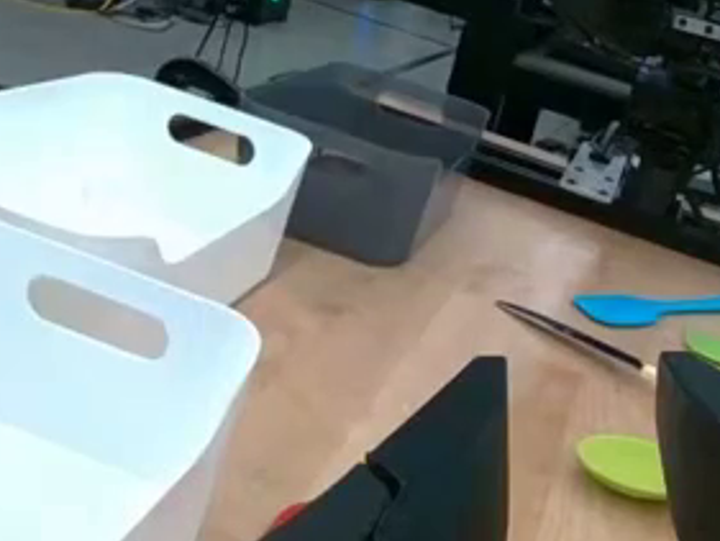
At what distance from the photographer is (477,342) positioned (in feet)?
1.613

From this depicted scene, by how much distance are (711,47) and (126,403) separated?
418mm

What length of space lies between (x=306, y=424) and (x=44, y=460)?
10.7 cm

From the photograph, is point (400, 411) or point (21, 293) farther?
point (400, 411)

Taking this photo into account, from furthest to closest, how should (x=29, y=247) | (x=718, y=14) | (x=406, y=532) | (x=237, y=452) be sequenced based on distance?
1. (x=718, y=14)
2. (x=237, y=452)
3. (x=29, y=247)
4. (x=406, y=532)

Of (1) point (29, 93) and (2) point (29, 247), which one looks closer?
(2) point (29, 247)

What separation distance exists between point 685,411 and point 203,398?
0.791 ft

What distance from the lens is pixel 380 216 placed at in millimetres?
539

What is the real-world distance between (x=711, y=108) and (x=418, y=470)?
0.664 meters

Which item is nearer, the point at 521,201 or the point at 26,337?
the point at 26,337

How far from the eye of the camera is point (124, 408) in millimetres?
325

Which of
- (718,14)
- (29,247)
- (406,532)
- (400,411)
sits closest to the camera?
(406,532)

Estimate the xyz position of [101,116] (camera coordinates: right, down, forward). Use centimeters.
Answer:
(-14.8, -9.0, 51.2)

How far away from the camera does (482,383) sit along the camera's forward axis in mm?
94

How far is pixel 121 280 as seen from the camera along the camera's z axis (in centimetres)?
30.9

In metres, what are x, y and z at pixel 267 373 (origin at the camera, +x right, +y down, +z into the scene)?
(-0.043, 0.050, 0.422)

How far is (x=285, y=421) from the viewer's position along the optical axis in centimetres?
38.8

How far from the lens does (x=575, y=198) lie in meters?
0.746

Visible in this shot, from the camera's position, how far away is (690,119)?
2.204ft

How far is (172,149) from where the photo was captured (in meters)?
0.518

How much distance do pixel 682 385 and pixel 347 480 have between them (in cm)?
4.1

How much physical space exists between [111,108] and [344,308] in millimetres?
181

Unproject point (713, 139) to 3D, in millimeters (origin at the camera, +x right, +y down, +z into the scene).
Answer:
(302, -112, 668)
